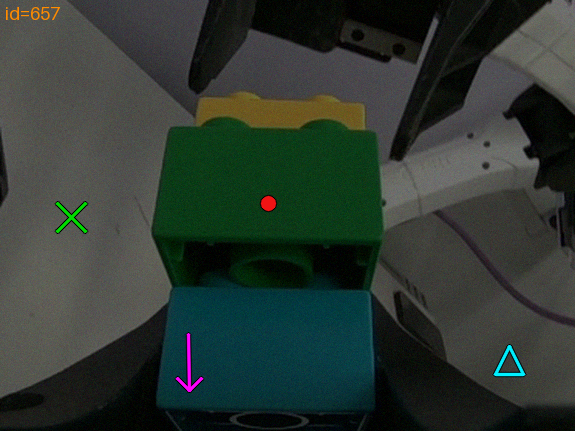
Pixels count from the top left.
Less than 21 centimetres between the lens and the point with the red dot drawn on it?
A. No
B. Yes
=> B
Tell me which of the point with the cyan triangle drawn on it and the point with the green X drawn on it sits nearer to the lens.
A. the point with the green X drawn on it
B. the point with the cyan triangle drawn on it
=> A
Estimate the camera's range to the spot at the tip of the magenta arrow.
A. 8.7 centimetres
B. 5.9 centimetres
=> A
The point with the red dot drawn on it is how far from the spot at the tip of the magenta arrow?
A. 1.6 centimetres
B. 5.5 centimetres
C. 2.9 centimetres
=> C
